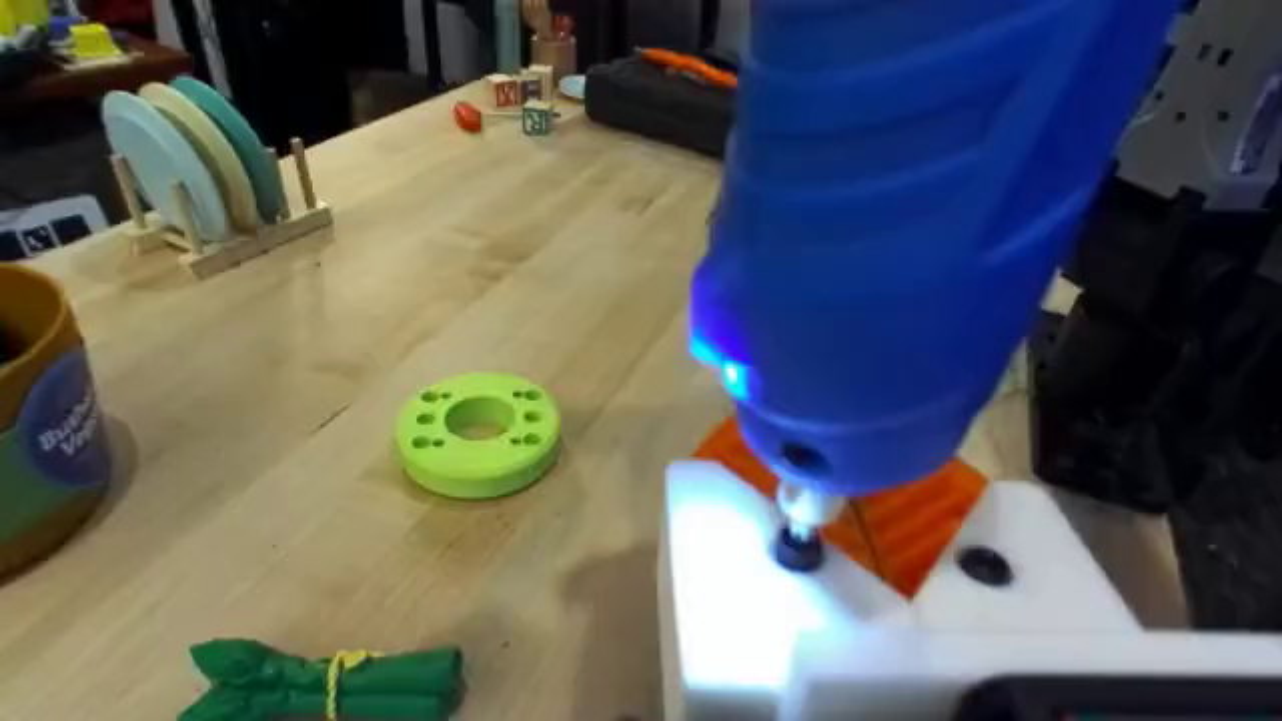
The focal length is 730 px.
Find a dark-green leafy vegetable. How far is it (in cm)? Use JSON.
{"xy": [321, 677], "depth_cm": 27.7}
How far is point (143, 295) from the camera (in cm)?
51.4
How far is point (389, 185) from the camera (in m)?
0.698
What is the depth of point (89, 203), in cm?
135.3
